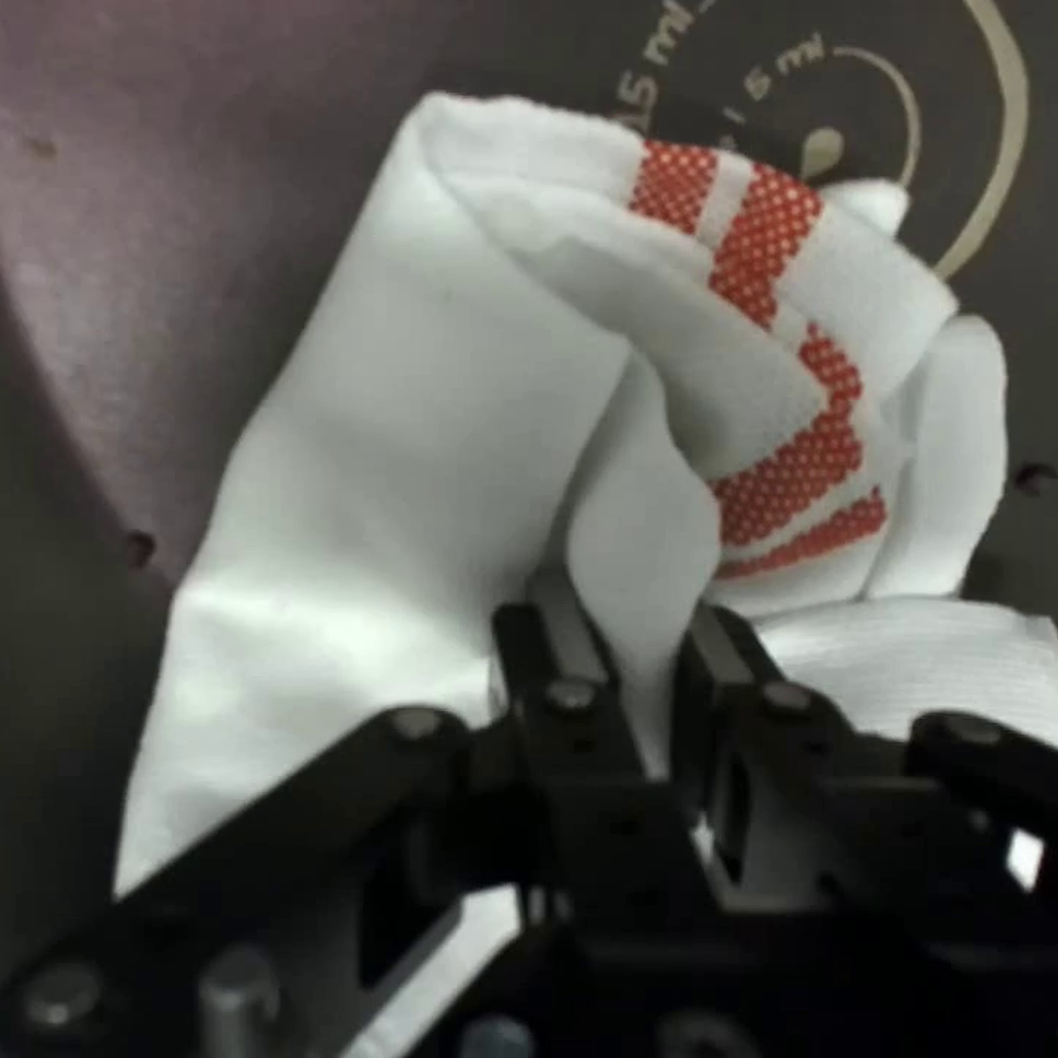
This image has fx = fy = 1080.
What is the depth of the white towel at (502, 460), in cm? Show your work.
Physical span ≈ 12.2 cm
Opposite edges: (218, 502), (1002, 389)
Span in the image = √((1002 − 218)² + (502 − 389)²) = 792 px
Depth = focal length × physical span ÷ span in the image = 1080 × 12.2 ÷ 792 = 16.6 cm
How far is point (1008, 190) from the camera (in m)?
0.166
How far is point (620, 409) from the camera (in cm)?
15.8
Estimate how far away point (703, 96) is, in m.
0.156
